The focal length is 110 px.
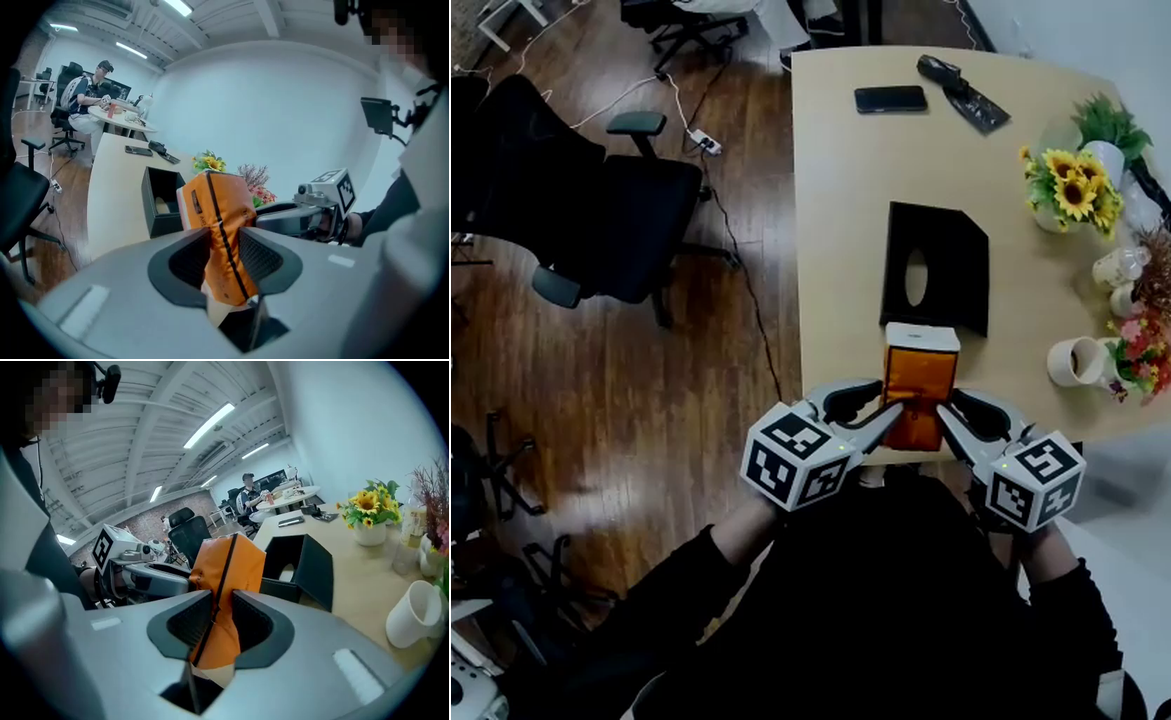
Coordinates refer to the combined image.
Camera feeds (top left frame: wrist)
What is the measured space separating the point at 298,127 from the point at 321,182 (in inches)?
39.20

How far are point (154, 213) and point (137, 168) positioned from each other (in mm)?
346

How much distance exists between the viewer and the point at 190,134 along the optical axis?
1594mm

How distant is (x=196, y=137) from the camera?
1516 mm

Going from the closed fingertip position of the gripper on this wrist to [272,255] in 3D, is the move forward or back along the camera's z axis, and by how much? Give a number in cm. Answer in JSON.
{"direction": "back", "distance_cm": 5.3}

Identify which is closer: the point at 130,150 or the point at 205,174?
the point at 205,174

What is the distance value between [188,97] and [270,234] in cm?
242.1

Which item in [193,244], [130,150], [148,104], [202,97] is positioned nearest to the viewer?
[193,244]

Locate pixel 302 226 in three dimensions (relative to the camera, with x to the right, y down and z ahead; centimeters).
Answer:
(10.6, 6.6, 11.5)

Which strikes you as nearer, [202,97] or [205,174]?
[205,174]

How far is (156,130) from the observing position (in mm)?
1196

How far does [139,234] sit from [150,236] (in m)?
0.028

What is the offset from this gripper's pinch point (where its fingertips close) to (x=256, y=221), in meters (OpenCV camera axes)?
(0.035, 0.004, 0.018)

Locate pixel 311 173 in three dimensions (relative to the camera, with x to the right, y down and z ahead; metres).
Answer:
(0.774, -0.036, 0.776)

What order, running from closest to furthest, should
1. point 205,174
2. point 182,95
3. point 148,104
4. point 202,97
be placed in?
point 205,174, point 148,104, point 202,97, point 182,95

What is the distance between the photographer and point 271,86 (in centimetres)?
94.3

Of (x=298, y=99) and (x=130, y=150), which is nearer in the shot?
(x=130, y=150)

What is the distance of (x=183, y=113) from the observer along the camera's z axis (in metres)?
1.751

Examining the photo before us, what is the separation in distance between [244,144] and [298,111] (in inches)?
25.83

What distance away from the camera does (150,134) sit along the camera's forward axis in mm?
2550

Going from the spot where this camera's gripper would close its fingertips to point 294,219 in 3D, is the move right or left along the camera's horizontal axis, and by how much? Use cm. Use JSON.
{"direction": "right", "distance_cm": 8.3}

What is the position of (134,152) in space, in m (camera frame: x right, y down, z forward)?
(-0.490, -0.139, 0.478)

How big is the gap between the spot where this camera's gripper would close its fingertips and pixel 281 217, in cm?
6.7

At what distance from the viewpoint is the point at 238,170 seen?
0.634 m

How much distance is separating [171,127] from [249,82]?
1659 millimetres

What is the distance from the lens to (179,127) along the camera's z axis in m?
1.783

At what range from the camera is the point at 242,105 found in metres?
1.143
